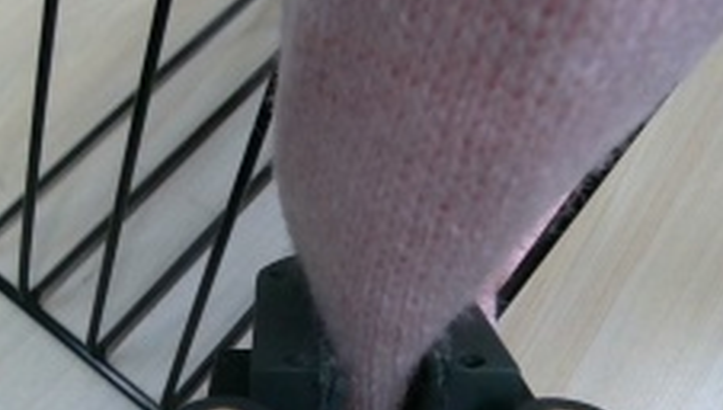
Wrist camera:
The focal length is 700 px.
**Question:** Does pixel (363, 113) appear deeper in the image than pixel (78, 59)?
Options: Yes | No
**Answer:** No

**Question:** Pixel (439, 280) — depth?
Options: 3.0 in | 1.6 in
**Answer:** 3.0 in

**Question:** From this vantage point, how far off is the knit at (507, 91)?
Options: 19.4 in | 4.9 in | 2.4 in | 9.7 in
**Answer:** 2.4 in

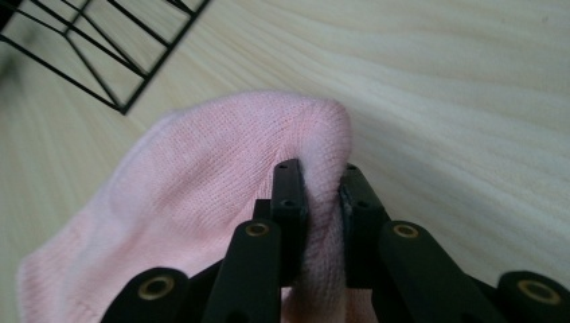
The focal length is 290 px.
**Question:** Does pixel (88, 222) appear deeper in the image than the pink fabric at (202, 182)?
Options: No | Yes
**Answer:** Yes

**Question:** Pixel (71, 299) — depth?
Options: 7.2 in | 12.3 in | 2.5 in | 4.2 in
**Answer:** 7.2 in

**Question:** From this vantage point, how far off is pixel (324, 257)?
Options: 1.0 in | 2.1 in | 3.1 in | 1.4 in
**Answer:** 3.1 in

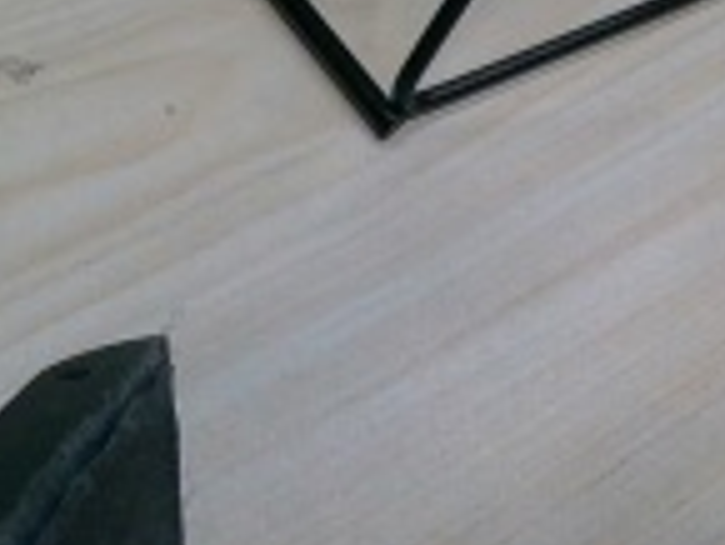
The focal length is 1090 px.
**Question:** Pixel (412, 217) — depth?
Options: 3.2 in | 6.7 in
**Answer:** 6.7 in

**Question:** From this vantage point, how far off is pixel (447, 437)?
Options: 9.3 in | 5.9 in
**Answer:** 5.9 in

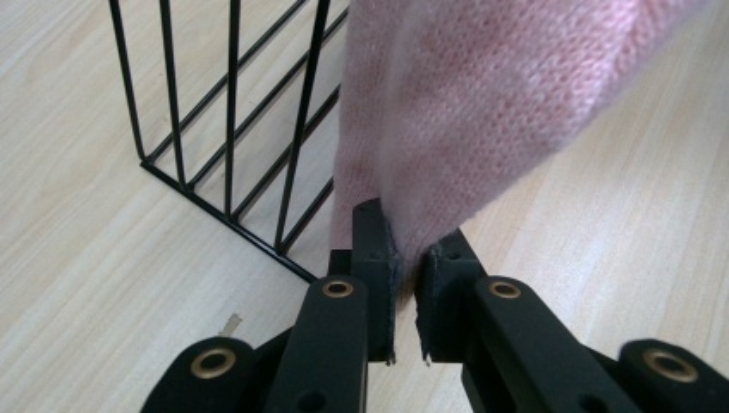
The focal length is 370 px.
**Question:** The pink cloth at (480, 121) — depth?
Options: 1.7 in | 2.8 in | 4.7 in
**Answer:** 2.8 in

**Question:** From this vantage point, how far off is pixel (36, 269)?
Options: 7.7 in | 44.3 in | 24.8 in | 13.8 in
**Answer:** 7.7 in

